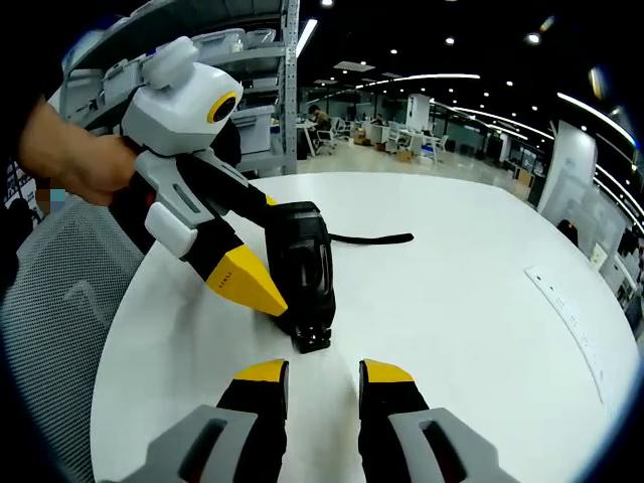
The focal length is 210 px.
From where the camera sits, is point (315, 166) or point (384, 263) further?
point (315, 166)

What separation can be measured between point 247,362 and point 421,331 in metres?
0.146

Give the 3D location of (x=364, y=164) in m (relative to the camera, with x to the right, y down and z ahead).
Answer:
(0.680, -1.596, 3.373)

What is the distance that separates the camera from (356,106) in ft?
15.878

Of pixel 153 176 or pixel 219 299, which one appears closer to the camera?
pixel 153 176

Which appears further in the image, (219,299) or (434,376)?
(219,299)

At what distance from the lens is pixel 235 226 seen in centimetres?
30.0

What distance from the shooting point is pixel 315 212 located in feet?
0.478

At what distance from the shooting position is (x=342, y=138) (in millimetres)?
4803

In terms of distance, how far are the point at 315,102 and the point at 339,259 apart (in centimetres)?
617.0

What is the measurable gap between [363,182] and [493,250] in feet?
1.052

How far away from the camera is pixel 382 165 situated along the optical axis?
339.3 centimetres

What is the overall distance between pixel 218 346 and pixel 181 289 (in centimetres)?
9.2

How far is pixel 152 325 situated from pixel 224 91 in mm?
211

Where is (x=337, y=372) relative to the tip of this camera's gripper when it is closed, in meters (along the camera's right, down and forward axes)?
(0.005, 0.022, 0.012)

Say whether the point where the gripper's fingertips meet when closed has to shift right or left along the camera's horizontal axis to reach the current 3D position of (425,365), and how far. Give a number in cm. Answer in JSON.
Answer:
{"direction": "right", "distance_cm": 7.5}

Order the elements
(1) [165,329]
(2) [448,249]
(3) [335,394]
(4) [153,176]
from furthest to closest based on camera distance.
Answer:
(2) [448,249]
(1) [165,329]
(3) [335,394]
(4) [153,176]

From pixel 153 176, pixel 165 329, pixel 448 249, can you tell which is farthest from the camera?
pixel 448 249

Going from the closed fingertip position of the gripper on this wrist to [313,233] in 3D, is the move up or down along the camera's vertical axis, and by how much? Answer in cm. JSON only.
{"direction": "up", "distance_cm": 7.7}

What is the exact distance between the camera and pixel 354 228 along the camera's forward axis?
0.974 ft

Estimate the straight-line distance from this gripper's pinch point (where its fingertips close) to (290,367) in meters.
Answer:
0.038

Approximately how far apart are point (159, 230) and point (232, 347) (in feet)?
0.350

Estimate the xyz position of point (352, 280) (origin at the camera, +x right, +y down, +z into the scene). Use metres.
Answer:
(0.028, 0.023, 0.216)

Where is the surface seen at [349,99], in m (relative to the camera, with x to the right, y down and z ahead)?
(0.689, -4.453, 4.757)

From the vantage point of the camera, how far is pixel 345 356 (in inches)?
5.84

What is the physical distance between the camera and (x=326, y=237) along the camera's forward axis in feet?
0.461

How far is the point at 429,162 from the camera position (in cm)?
380.0
